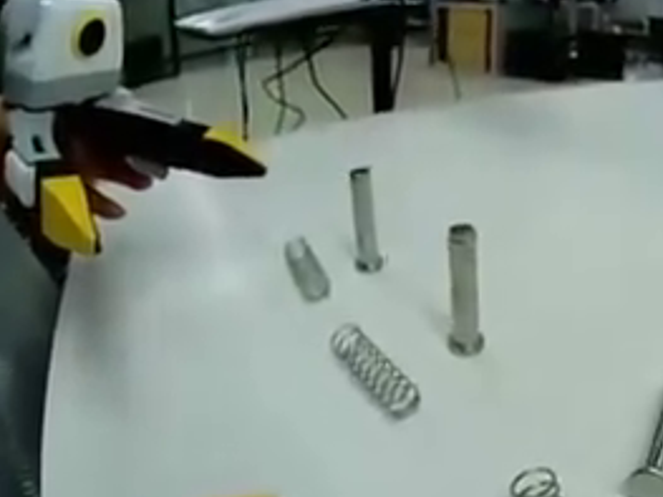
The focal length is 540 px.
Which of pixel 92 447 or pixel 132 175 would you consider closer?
pixel 92 447

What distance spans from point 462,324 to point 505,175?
0.776 ft

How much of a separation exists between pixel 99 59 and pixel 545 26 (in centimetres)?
507.3

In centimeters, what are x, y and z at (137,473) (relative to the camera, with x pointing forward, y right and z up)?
(19.8, -8.7, -8.7)

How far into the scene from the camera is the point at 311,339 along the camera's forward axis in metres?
0.260

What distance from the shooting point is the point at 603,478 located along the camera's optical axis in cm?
15.4

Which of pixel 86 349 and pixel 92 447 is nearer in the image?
pixel 92 447

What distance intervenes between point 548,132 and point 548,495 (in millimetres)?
456

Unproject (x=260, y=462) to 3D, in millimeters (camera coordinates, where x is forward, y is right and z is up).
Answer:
(194, -32, -79)

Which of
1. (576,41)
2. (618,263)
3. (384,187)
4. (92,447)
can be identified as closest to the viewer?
(92,447)

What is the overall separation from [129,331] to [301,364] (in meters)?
0.117

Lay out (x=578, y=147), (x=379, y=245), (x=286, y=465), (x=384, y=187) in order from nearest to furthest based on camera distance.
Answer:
(x=286, y=465), (x=379, y=245), (x=384, y=187), (x=578, y=147)

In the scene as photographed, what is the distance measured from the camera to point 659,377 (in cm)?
18.9

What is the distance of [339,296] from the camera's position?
0.954 ft

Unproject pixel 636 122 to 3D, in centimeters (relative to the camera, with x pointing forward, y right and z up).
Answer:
(54.9, 35.2, 15.8)

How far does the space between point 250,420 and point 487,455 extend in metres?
0.099

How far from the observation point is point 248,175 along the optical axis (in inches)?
13.59

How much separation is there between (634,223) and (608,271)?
0.239ft

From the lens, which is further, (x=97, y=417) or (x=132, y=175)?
(x=132, y=175)

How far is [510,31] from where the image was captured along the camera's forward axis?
180.97 inches

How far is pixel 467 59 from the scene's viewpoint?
4956mm

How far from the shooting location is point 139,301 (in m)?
0.324

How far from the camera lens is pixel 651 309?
23.2 centimetres
